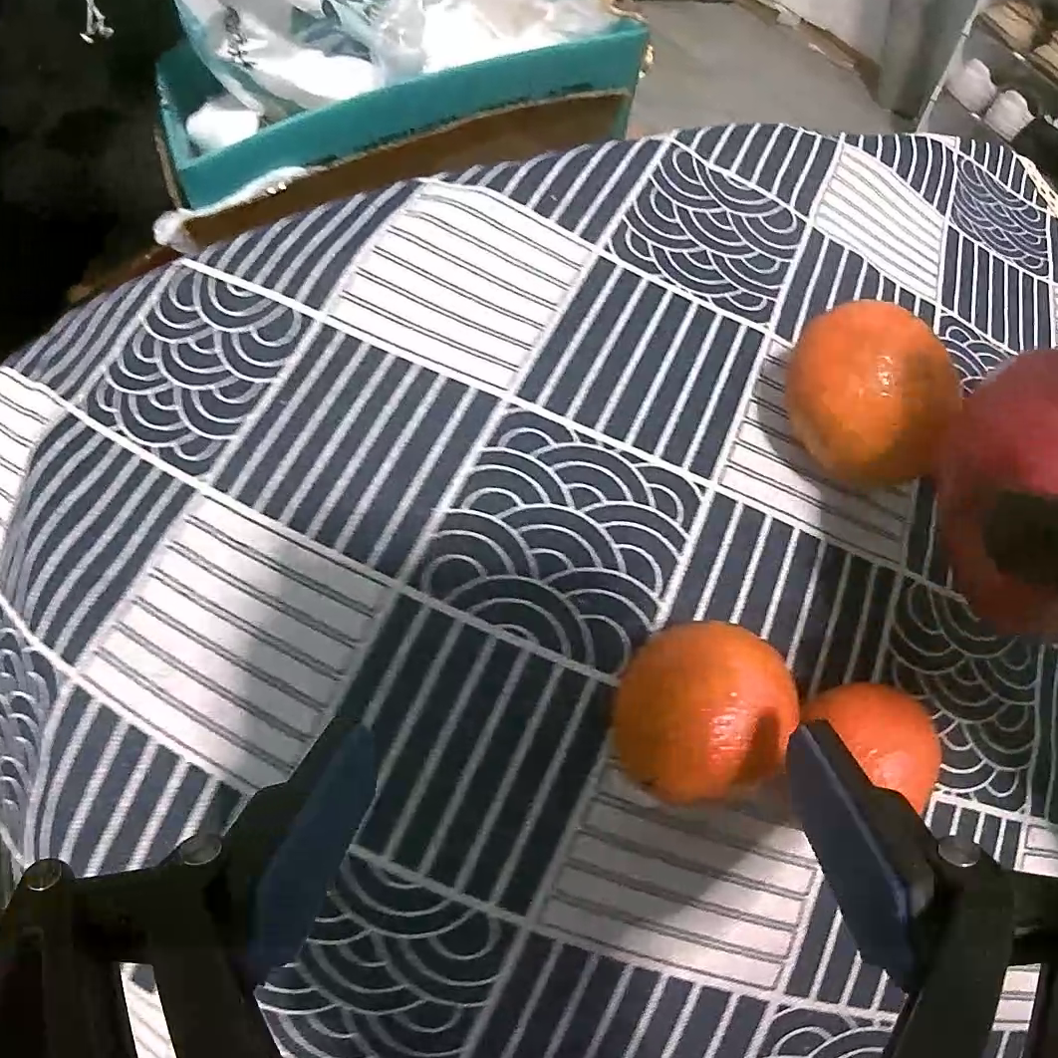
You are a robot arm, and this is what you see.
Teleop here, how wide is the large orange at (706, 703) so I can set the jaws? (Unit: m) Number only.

0.045

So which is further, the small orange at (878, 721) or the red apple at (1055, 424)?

small orange

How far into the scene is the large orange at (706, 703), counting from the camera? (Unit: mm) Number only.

132

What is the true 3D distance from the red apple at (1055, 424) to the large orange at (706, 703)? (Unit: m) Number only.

0.103

